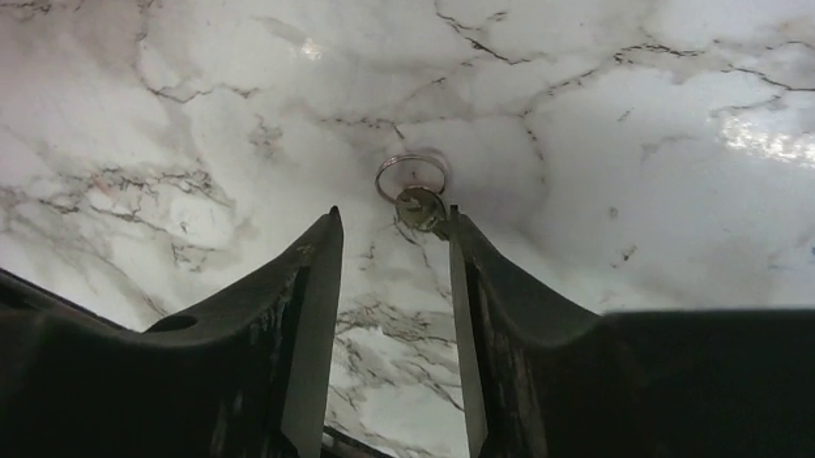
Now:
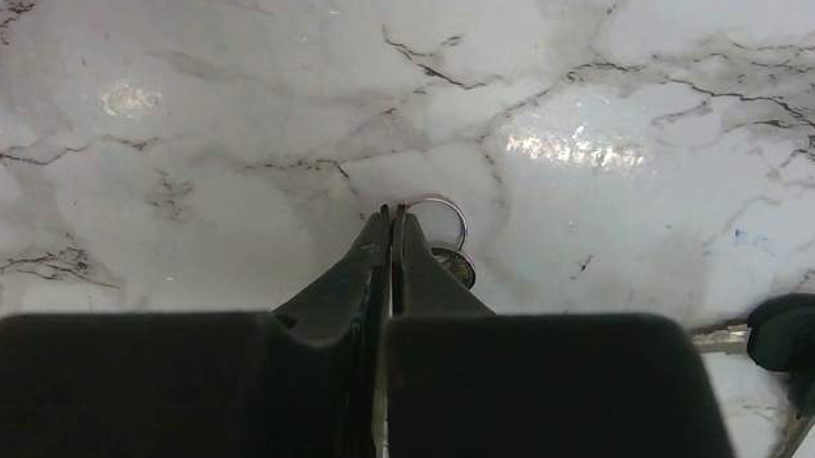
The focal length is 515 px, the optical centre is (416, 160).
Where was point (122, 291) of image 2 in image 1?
[232, 210]
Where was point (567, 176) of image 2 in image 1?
[612, 162]
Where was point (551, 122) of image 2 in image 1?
[596, 103]
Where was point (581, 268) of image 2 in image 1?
[624, 258]
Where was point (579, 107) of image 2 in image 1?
[626, 91]
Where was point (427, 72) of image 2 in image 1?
[474, 45]
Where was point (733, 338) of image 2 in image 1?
hidden
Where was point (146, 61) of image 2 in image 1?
[250, 25]
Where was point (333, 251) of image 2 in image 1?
[389, 203]
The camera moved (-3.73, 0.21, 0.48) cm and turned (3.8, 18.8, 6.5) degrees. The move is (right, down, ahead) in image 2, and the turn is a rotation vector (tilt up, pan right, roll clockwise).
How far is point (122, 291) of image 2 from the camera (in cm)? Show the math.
Same point in image 1: (232, 210)
Lens distortion: small
Without the rotation = (232, 210) rotated by (-3.8, -18.8, -6.5) degrees = (15, 295)
Disparity in x = 15 - 122 = -107 px
Pixels from centre = 15 - 416 = -401 px
Depth = (focal length × move right - pixels from centre × move ahead) / disparity = (515 × (-3.73) - (-401) × 0.48) / (-107) = (-1920.95 - (-192.48)) / (-107) = -1728.47 / (-107) = 16.2 cm
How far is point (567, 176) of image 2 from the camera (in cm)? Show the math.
Same point in image 1: (612, 162)
Lens distortion: small
Without the rotation = (612, 162) rotated by (-3.8, -18.8, -6.5) degrees = (436, 184)
Disparity in x = 436 - 567 = -131 px
Pixels from centre = 436 - 416 = 20 px
Depth = (focal length × move right - pixels from centre × move ahead) / disparity = (515 × (-3.73) - 20 × 0.48) / (-131) = (-1920.95 - 9.6) / (-131) = -1930.55 / (-131) = 14.7 cm
